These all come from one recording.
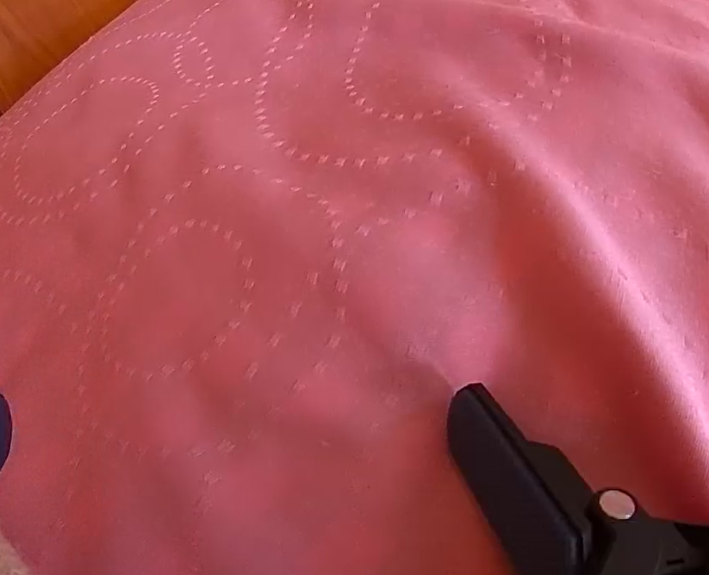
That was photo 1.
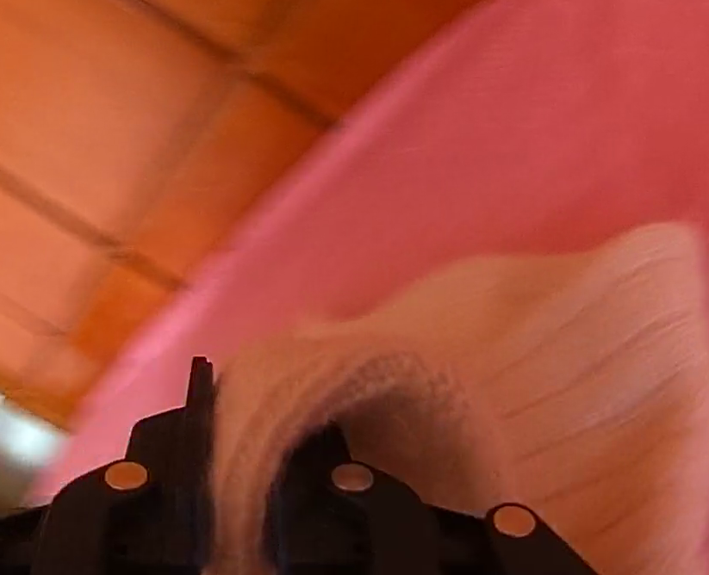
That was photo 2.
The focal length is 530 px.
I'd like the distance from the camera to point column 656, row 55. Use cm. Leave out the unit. 22.5
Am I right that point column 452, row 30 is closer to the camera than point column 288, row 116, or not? Yes.
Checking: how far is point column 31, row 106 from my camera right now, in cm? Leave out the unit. 56.7
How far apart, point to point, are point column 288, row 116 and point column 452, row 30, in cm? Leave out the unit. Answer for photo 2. 20.6
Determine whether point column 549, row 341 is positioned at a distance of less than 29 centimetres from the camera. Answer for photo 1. Yes.
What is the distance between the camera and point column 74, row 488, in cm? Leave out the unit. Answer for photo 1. 12.6
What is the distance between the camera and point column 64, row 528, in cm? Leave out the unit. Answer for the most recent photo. 5.9
